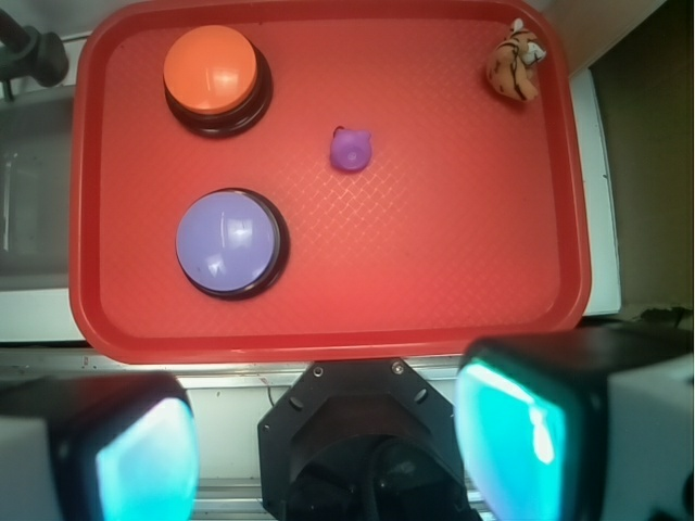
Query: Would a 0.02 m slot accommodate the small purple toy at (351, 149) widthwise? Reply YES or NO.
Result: NO
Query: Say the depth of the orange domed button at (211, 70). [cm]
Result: 25.6
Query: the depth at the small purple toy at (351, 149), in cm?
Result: 26.5
